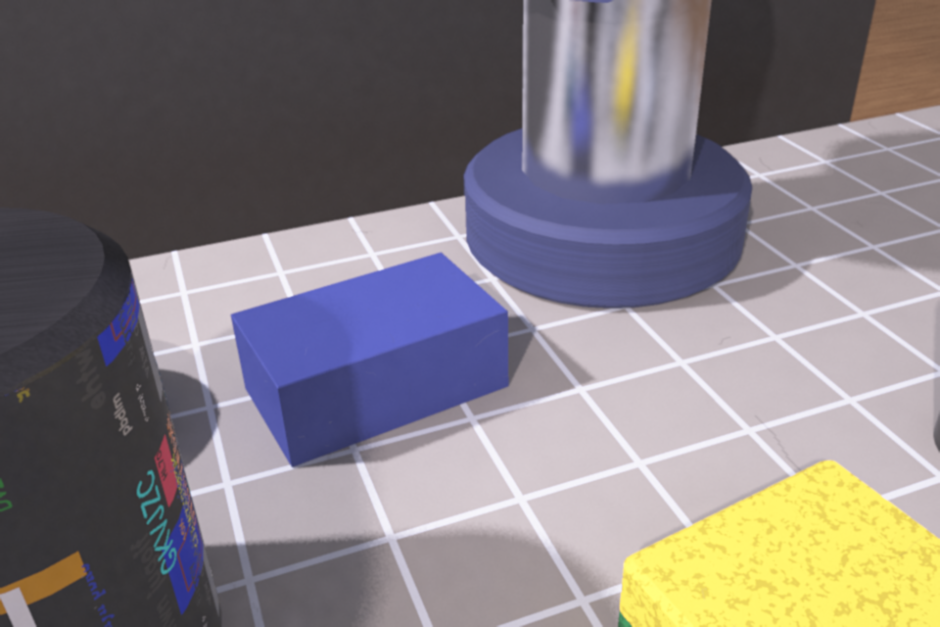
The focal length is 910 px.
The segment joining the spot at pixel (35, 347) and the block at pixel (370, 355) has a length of 13.5 cm.
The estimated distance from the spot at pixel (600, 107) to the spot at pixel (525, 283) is 7.4 cm.
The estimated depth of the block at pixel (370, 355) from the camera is 27.9 cm.
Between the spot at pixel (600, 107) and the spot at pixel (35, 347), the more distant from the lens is the spot at pixel (600, 107).
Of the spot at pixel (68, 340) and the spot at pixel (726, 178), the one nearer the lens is the spot at pixel (68, 340).
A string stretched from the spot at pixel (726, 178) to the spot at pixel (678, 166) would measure 2.8 cm.
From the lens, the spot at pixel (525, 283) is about 36.0 cm away.
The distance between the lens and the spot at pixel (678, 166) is 35.7 cm.
